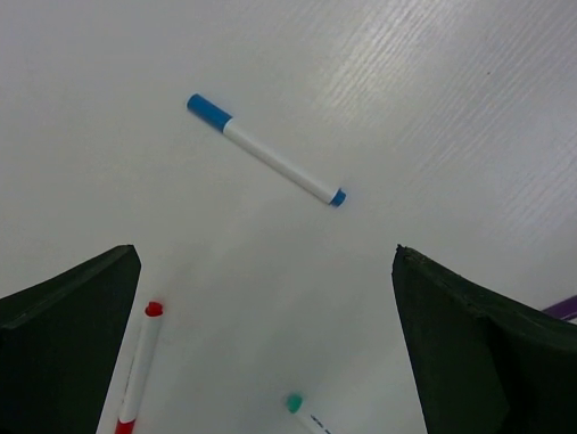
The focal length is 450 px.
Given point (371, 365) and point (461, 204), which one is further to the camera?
point (371, 365)

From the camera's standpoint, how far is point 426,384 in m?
0.118

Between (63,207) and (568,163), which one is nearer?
(568,163)

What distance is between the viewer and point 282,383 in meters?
0.322

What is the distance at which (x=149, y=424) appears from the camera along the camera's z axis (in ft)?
1.099

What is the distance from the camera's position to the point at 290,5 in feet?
0.937

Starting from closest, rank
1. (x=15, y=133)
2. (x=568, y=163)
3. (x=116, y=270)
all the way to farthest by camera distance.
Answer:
(x=116, y=270) < (x=568, y=163) < (x=15, y=133)

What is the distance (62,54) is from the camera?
0.991 ft

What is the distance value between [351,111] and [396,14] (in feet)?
0.221

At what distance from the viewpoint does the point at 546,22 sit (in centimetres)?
27.6

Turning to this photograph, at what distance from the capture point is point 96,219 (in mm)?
316

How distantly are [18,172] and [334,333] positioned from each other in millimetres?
254

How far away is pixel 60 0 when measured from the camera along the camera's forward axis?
0.974 feet

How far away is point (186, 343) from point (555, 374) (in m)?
0.292

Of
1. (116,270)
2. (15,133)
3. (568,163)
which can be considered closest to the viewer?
(116,270)

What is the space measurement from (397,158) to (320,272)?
0.093m

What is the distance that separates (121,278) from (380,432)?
0.847ft

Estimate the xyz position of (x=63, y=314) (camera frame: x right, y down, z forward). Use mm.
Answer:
(-50, 22, 99)

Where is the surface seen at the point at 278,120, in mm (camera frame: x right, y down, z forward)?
(-7, -65, 297)

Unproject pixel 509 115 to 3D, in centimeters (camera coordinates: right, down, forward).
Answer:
(14.2, -6.5, 28.5)

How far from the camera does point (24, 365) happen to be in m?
0.085

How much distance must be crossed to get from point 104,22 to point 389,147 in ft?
0.695

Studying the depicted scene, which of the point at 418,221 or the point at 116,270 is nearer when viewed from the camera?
the point at 116,270
